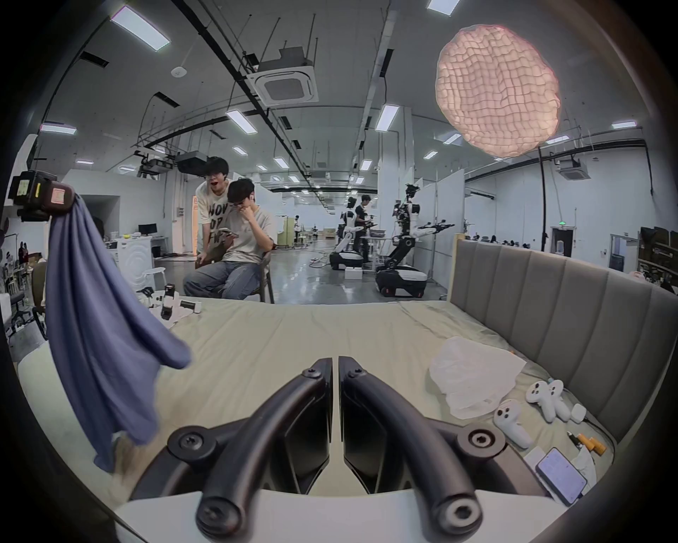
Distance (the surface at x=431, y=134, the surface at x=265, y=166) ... 6.37 meters
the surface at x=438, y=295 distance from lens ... 2.63 meters
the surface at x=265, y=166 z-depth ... 6.98 meters
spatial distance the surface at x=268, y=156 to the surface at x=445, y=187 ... 6.67 meters
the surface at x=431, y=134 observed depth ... 5.40 meters
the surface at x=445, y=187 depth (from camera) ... 2.70 meters
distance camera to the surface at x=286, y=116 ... 5.30 meters
